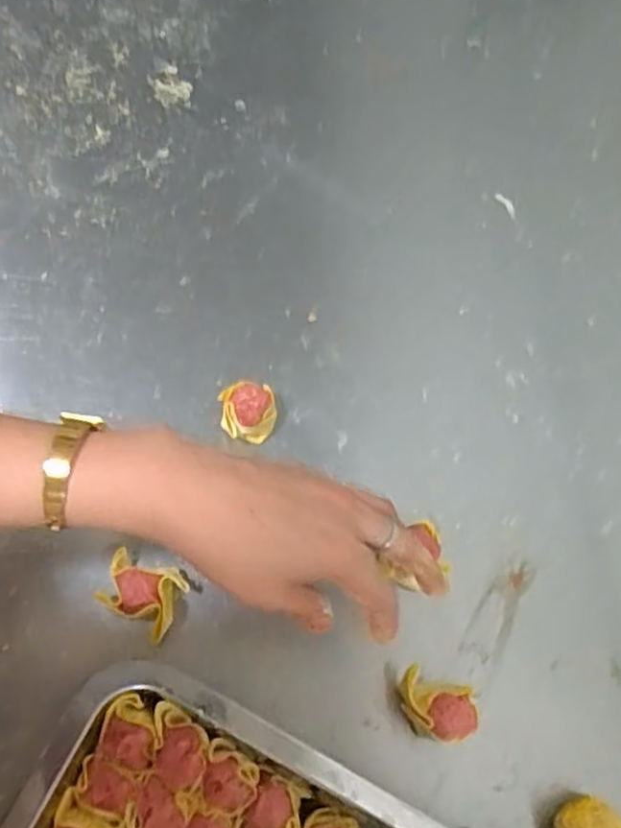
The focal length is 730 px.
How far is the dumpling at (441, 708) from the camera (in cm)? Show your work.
Edges: (397, 703), (477, 703)
Real size: about 4.5 cm
Size in pixels = 477 - 397 = 80 px
Distance from the camera = focal length * real size / size in pixels = 730 * 4.5 / 80 = 41.1 cm
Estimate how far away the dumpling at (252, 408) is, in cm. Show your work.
Edges: (249, 380), (249, 444)
Real size: about 4.1 cm
Size in pixels = 444 - 380 = 64 px
Distance from the camera = focal length * real size / size in pixels = 730 * 4.1 / 64 = 46.8 cm
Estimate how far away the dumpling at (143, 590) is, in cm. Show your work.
Edges: (113, 554), (189, 591)
Real size: about 5.0 cm
Size in pixels = sqrt((189 - 113)^2 + (591 - 554)^2) = 85 px
Distance from the camera = focal length * real size / size in pixels = 730 * 5.0 / 85 = 42.9 cm
